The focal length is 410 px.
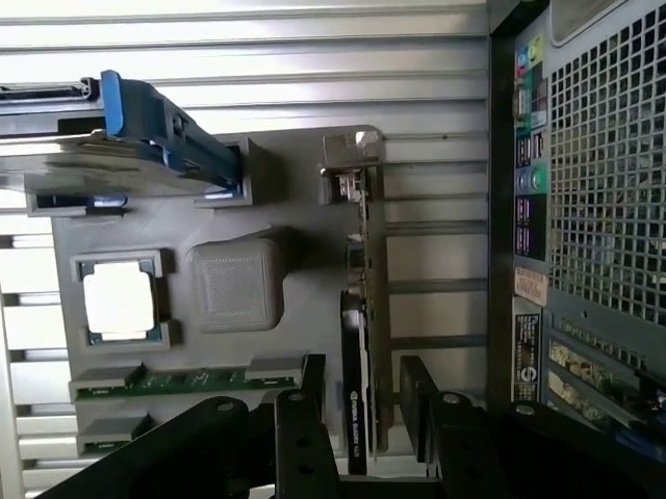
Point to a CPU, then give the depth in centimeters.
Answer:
(121, 303), 25.5 centimeters

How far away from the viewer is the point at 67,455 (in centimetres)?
29.0

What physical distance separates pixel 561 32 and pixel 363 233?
14.0 centimetres

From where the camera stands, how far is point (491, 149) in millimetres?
251

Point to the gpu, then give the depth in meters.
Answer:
[360,311], 0.196 meters

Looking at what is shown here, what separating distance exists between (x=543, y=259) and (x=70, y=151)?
22.2 centimetres

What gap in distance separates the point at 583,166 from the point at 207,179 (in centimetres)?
17.5

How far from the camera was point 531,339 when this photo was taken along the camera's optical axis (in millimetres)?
264

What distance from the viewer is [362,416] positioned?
0.663 feet

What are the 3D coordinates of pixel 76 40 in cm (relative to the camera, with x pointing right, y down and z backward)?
(-16.7, -14.0, -26.5)

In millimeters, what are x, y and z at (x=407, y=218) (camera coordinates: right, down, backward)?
(50, -24, -274)

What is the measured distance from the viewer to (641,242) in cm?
15.2

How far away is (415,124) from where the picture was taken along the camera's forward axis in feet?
0.880

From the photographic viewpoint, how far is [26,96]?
11.3 centimetres

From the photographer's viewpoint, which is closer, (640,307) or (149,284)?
(640,307)

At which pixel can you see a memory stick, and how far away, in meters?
[176,382], 0.260 meters

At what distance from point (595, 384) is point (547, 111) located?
139 millimetres

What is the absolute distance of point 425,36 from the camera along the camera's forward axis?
0.263 meters

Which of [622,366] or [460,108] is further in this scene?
[460,108]

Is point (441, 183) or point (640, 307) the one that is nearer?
point (640, 307)
